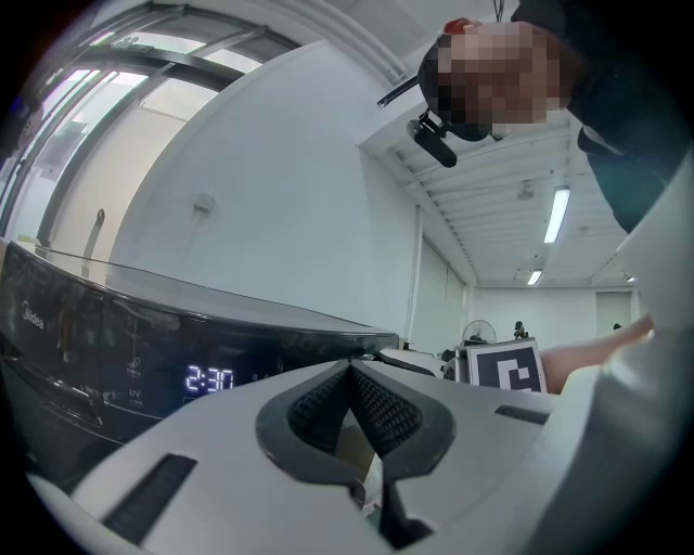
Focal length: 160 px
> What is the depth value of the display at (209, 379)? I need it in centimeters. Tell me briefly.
Roughly 9.6 centimetres from the viewpoint.
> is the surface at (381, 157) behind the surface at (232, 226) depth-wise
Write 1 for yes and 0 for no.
1
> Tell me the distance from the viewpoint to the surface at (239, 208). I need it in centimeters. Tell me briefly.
That's 74.0 centimetres.
